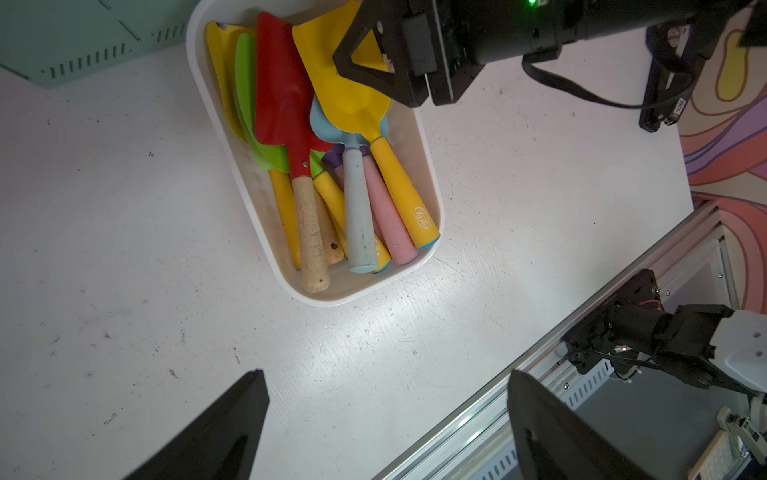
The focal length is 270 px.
**How far from the camera would you say the storage box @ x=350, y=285 is in centimeters? Format: JSON**
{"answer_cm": 24.6}

**How far from the camera would you say the shovel @ x=283, y=87 is in centimeters? Format: JSON**
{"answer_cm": 21.6}

**Compute the lateral displacement of the shovel @ x=283, y=87 from the center of the fingertips. Measure in centimeters. Format: JSON Positive means right.**
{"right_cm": -8.1}

